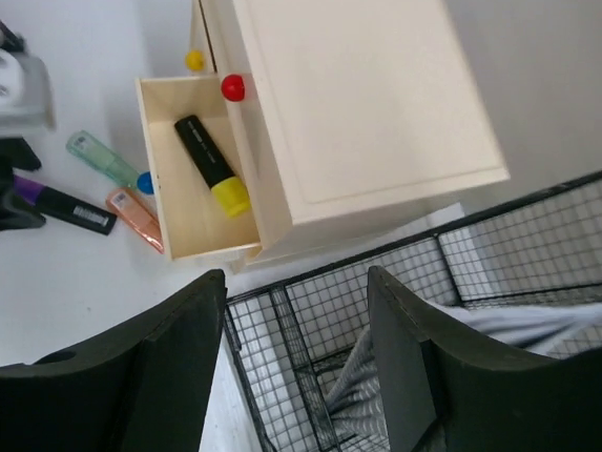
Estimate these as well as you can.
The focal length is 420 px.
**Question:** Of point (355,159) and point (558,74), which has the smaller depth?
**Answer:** point (355,159)

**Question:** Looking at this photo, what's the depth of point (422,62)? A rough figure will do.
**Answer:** 30 cm

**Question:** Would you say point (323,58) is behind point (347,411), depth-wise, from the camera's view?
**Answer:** no

